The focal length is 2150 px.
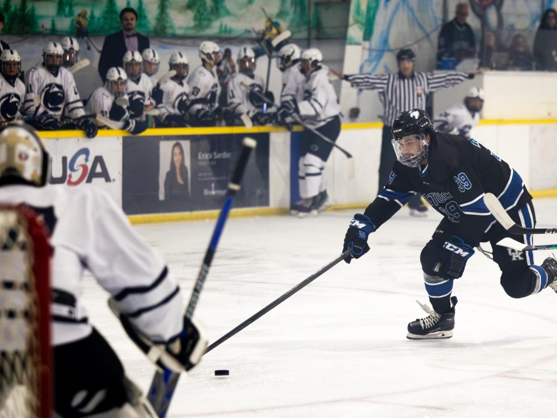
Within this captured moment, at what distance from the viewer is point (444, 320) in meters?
9.44

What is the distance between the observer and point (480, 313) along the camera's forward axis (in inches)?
422

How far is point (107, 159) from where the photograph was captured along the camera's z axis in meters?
17.9

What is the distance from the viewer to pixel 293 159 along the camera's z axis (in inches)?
801

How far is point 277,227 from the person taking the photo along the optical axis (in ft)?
59.4

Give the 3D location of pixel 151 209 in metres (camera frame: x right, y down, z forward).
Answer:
(-1.10, 0.01, 18.47)

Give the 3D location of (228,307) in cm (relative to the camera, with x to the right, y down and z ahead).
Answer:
(-26, 50, 1102)

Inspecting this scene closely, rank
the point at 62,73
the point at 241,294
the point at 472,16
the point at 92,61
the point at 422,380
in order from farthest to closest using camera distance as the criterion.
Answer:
the point at 472,16 > the point at 92,61 > the point at 62,73 > the point at 241,294 > the point at 422,380

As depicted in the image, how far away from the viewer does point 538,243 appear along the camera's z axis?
16576 mm

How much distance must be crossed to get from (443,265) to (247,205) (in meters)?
10.7

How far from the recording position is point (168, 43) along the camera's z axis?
917 inches

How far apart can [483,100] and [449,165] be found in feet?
46.0

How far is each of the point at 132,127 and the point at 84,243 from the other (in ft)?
46.4

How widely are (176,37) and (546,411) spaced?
16732mm

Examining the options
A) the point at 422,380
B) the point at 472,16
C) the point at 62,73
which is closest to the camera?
the point at 422,380

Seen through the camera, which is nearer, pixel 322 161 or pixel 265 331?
pixel 265 331

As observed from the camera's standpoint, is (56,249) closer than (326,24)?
Yes

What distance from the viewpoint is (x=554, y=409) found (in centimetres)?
705

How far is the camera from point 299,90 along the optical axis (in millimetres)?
20359

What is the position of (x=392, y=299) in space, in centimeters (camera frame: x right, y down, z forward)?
(61, 48, 1151)

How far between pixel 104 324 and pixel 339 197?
36.9 feet

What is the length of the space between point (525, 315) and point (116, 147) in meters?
7.92

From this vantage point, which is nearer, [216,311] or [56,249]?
[56,249]
